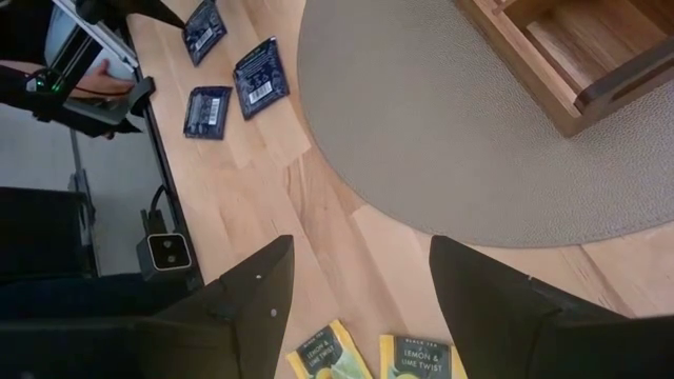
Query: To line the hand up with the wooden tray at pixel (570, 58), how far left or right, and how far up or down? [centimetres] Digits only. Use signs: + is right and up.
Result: 14.5, 6.0
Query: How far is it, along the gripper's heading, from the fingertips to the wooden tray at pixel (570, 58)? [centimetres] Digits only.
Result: 14.4
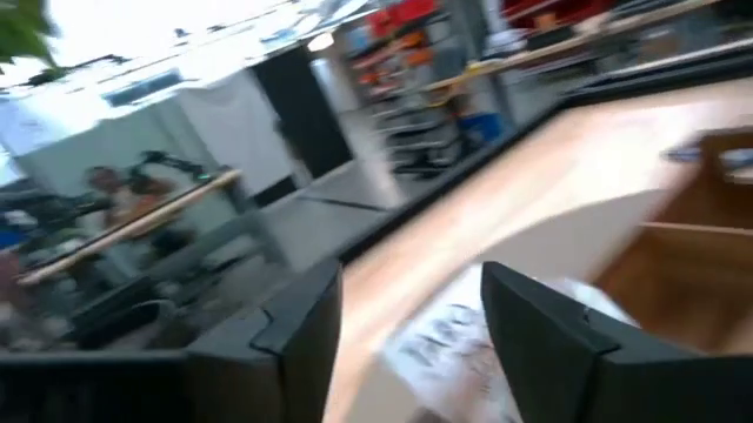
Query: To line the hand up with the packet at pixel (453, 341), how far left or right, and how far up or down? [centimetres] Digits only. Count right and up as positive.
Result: 1.7, -3.6
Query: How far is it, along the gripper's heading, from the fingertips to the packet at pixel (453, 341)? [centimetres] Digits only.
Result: 1.9
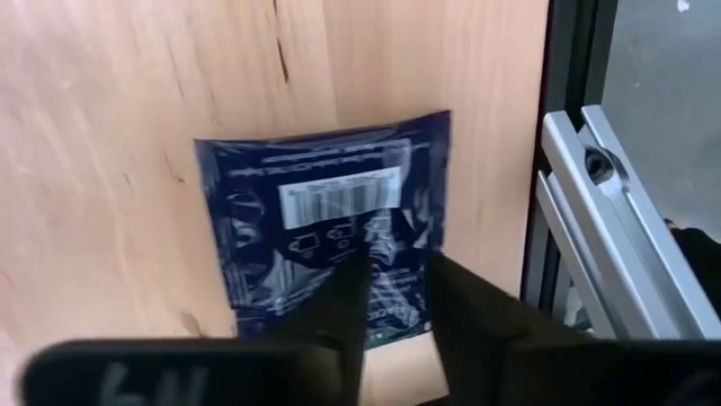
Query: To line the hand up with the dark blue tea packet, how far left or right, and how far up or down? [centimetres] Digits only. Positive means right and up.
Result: -1.9, 2.0
